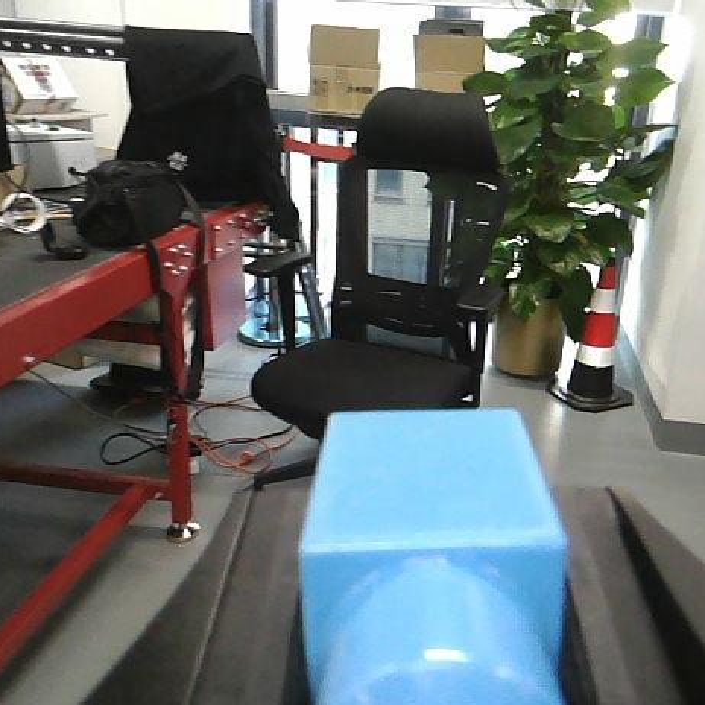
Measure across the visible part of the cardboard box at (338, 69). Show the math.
Physical span ≈ 23.5 cm
Edge pixels: (312, 69), (379, 69)
Span in the image = 379 - 312 = 67 px
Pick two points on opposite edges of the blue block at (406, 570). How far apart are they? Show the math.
Physical span ≈ 2.8 cm
Edge pixels: (303, 572), (564, 568)
Span in the image = √((564 - 303)² + (572 - 568)²) = 261 px
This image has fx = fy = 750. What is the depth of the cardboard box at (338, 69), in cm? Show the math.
Distance = focal length × physical span / span in the image = 750 × 23.5 / 67 = 263.1 cm
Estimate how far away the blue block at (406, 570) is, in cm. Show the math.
Distance = focal length × physical span / span in the image = 750 × 2.8 / 261 = 8.0 cm
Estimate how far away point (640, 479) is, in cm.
220.6
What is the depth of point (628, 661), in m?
0.078
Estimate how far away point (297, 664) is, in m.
0.079
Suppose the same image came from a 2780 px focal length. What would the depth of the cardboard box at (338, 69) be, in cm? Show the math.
Distance = focal length × physical span / span in the image = 2780 × 23.5 / 67 = 975.1 cm
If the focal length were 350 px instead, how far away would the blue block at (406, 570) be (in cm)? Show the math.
Distance = focal length × physical span / span in the image = 350 × 2.8 / 261 = 3.8 cm
